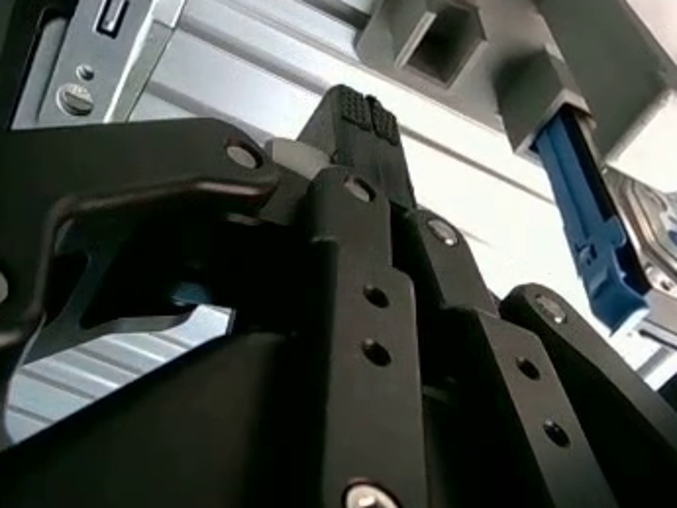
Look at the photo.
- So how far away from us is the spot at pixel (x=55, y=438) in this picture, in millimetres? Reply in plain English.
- The spot at pixel (x=55, y=438) is at a depth of 67 millimetres.
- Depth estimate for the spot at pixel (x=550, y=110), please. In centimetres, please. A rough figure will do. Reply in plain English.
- The spot at pixel (x=550, y=110) lies at roughly 34 centimetres from the camera.
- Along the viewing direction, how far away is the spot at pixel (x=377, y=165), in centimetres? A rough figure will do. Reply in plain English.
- Looking through the camera, the spot at pixel (x=377, y=165) is about 14 centimetres away.
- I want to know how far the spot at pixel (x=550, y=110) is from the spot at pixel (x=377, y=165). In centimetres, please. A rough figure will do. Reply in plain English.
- The estimated distance from the spot at pixel (x=377, y=165) to the spot at pixel (x=550, y=110) is 22 centimetres.
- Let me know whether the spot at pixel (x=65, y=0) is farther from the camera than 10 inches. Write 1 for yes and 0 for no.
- 0
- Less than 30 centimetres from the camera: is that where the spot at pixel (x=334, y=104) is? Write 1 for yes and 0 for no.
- 1
